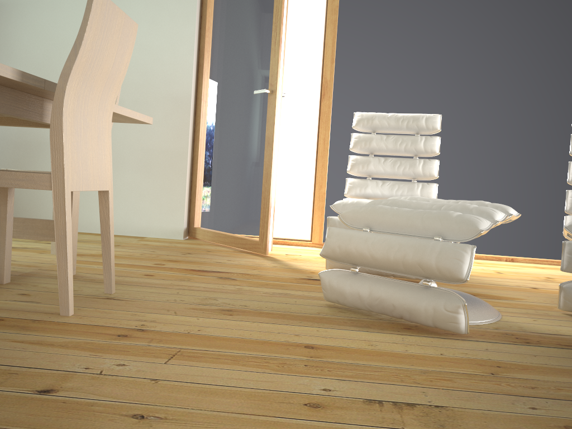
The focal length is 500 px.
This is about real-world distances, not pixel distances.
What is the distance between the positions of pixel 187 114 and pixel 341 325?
2.37 m

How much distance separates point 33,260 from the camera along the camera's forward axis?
2.42 metres

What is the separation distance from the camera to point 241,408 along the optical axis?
1.00 metres

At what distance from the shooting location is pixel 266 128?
3.04 metres

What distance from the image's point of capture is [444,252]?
1.58 m

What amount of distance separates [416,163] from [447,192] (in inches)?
26.0

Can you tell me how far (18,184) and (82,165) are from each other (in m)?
0.20

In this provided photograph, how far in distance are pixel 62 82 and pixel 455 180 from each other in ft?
9.28

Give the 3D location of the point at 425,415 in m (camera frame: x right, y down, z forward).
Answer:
(0.29, 0.44, 1.01)

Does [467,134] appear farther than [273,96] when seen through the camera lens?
Yes

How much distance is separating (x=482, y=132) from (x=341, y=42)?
121 centimetres

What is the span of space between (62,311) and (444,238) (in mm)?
1265

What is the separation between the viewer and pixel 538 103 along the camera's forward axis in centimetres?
353

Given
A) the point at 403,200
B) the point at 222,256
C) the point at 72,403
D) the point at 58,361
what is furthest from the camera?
the point at 222,256

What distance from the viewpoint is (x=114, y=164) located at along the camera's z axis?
363 centimetres

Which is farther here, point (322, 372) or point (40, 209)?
point (40, 209)

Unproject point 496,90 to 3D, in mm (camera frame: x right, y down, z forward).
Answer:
(1509, -785, 3552)

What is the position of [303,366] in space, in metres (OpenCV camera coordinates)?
(0.04, 0.42, 1.24)

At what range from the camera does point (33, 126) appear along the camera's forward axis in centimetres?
212

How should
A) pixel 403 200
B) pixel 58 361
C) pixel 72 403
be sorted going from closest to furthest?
pixel 72 403, pixel 58 361, pixel 403 200

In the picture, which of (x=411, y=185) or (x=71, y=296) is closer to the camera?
(x=71, y=296)

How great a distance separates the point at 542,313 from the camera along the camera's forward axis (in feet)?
6.59

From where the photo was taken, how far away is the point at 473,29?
355 centimetres
